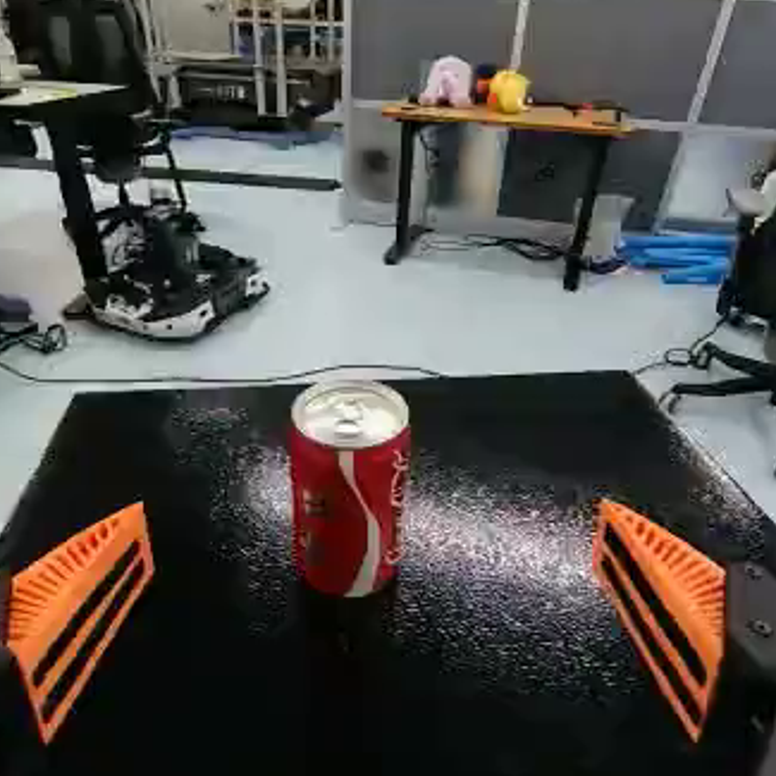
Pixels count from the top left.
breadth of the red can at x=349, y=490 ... 0.05 meters
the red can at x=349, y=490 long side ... 0.11 meters
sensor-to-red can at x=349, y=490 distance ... 0.25 meters
